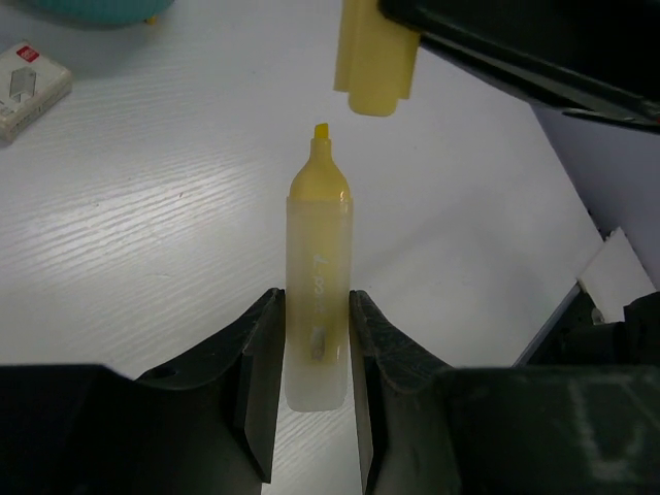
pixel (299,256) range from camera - 14 cm
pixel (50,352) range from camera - 21 cm
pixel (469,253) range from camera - 41 cm
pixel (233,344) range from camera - 9 cm
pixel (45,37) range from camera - 25 cm
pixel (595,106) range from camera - 11 cm
